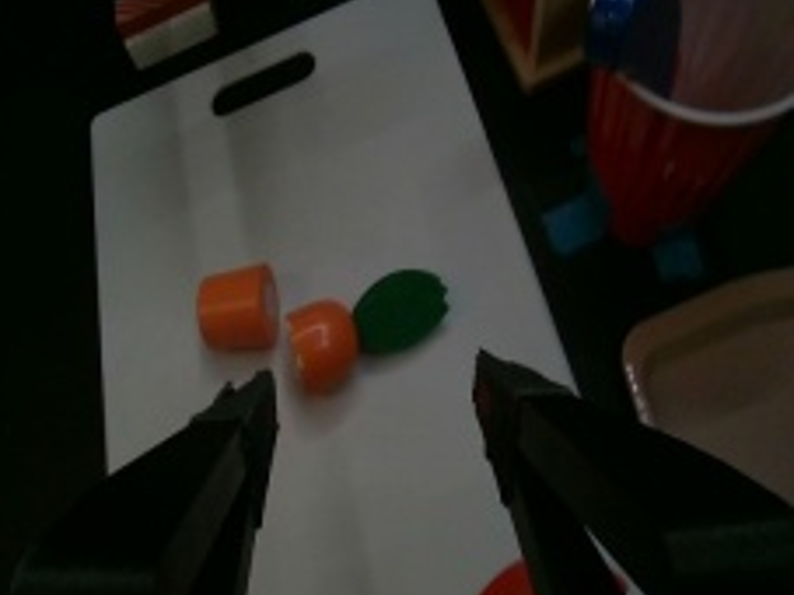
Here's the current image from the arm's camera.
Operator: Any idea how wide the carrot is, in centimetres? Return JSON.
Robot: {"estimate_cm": 3.7}
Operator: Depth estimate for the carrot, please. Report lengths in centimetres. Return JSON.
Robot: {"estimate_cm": 30.3}
